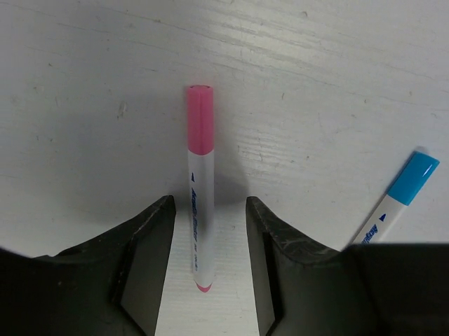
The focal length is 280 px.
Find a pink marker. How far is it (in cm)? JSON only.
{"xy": [200, 94], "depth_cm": 12.2}
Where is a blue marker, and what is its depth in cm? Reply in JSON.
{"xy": [421, 164], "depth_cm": 15.5}
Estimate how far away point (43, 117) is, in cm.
12.4
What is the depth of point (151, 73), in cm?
12.2
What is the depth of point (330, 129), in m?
0.14
